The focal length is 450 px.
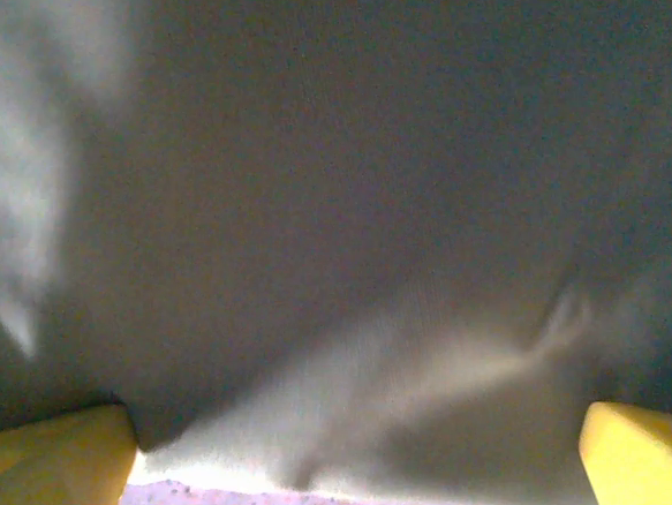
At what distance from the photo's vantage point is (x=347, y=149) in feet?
0.284

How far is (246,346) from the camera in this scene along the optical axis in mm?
94

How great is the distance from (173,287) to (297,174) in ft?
0.109

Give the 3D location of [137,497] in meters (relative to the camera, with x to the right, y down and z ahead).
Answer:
(-0.071, 0.088, 0.161)

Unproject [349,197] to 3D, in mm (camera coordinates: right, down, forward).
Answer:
(3, -11, 88)

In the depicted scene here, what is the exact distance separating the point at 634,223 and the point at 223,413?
0.094m

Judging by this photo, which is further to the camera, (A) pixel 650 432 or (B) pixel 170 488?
(B) pixel 170 488

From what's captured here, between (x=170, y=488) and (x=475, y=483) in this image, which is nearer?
(x=475, y=483)

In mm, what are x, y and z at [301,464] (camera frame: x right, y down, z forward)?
(-8, 48, 101)

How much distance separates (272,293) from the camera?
9.2 centimetres

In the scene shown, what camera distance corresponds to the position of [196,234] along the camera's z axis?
89 millimetres

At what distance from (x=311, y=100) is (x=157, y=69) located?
0.028 meters

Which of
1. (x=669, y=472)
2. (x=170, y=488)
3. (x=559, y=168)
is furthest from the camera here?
(x=170, y=488)

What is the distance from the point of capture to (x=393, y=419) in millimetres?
99

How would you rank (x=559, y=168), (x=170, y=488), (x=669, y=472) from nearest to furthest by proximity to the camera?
(x=669, y=472) < (x=559, y=168) < (x=170, y=488)

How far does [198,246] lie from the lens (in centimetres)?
8.9

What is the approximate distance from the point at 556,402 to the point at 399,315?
0.041m

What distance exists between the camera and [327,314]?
94mm

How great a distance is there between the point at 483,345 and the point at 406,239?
29 millimetres

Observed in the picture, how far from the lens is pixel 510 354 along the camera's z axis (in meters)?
0.096

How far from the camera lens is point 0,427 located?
0.090 metres

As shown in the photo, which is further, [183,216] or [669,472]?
[183,216]

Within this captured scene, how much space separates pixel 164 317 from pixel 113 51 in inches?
1.98
